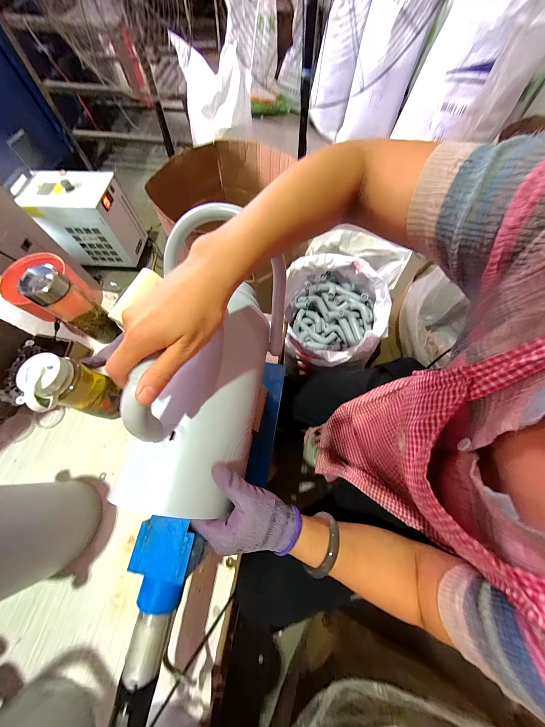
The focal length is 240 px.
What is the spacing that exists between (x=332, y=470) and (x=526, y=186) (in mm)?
554

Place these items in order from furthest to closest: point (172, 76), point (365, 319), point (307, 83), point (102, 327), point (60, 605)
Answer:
1. point (172, 76)
2. point (307, 83)
3. point (365, 319)
4. point (102, 327)
5. point (60, 605)

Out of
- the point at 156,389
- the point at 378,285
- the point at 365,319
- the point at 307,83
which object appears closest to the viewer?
the point at 156,389

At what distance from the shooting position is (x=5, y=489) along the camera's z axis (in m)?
0.362

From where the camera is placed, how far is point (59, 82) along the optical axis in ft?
5.414

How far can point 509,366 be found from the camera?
19.9 centimetres

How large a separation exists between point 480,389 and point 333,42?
1.290 metres

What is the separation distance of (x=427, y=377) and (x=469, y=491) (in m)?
0.124

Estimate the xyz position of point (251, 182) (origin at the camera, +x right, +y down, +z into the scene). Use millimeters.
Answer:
(-108, -950, 1239)

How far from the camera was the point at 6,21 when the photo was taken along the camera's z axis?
4.522 ft

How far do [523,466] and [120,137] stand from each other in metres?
2.808

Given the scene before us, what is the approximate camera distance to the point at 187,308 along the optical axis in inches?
8.02

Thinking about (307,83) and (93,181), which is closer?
(307,83)

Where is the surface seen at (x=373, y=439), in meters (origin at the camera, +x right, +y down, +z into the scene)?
(0.207, 0.155, 0.482)

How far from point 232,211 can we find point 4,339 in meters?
0.564

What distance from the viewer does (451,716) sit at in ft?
1.512

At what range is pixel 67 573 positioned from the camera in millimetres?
418

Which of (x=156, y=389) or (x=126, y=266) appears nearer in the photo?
(x=156, y=389)

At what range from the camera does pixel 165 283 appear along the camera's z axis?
21.1 centimetres

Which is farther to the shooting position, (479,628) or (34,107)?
(34,107)

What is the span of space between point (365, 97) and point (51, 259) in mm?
1887

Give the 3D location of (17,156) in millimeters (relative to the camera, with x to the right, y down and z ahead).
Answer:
(-1724, -1399, 1597)

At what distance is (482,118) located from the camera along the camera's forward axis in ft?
3.863
